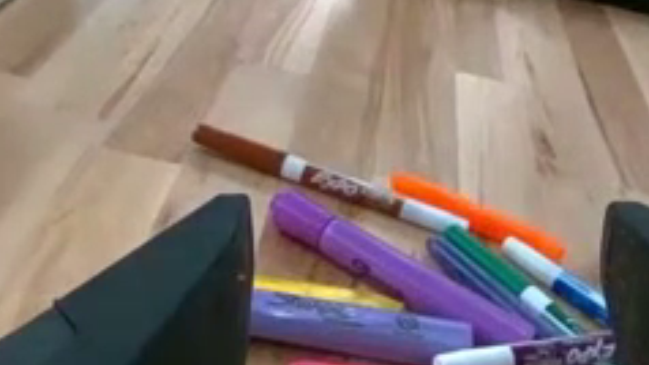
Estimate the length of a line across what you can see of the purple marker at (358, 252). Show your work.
True span ≈ 11.6 cm
Edges: (270, 203), (517, 342)
Apparent span = √((517 - 270)² + (342 - 203)²) = 283 px
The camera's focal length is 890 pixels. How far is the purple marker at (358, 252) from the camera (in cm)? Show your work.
Distance from the camera = focal length × true span / apparent span = 890 × 11.6 / 283 = 36.5 cm
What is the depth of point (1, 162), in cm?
38.2
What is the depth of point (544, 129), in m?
0.523
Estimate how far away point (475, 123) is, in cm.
51.1
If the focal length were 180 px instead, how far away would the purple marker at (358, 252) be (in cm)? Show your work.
Distance from the camera = focal length × true span / apparent span = 180 × 11.6 / 283 = 7.4 cm
